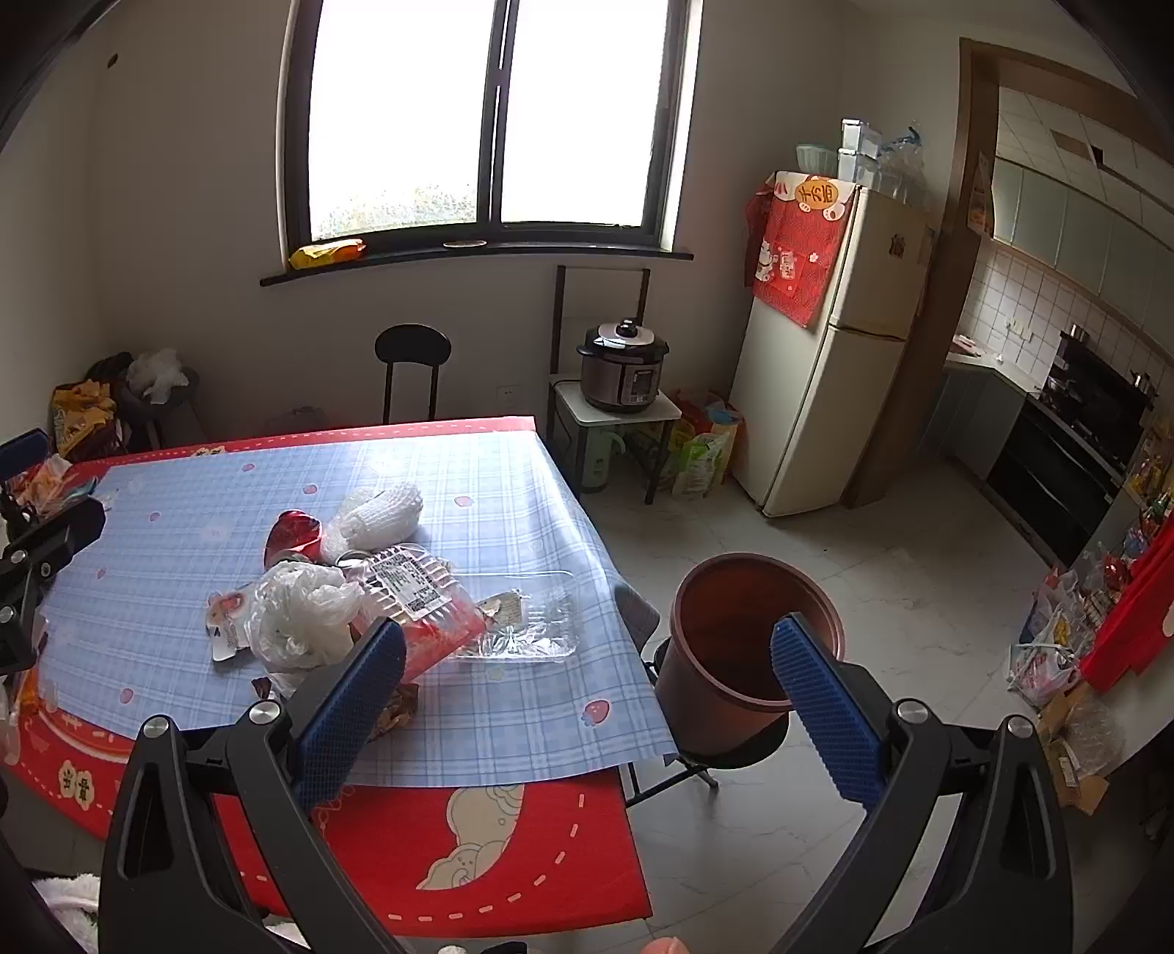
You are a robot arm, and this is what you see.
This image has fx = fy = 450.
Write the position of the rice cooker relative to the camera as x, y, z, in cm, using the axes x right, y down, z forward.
11.8, -41.3, 136.8
